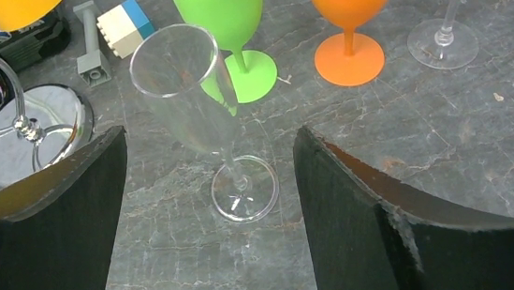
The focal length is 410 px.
Imagine wiping the image blank with a sideways stroke beginning at the right border. Does the blue-and-white block at pixel 124,22 vanish ahead of the centre point?
Answer: no
Would the blue-and-white block at pixel 124,22 appear on the right or left if this photo were shown unmirrored?
Answer: left
